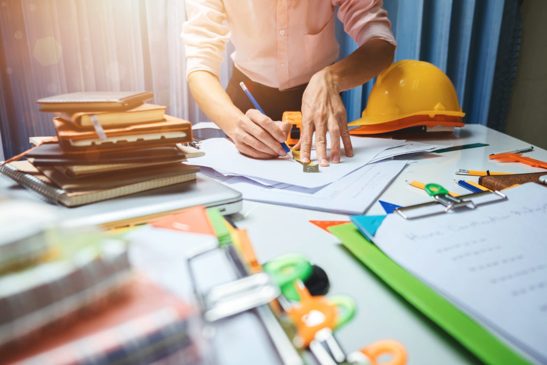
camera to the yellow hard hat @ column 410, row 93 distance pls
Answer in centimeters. 74.0 cm.
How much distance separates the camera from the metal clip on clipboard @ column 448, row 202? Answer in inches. 13.7 in.
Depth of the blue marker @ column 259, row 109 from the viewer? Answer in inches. 25.6 in.
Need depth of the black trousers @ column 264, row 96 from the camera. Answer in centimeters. 94.7 cm.
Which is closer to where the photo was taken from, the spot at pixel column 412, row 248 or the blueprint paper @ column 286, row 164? The spot at pixel column 412, row 248.
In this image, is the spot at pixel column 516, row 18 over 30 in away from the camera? Yep.
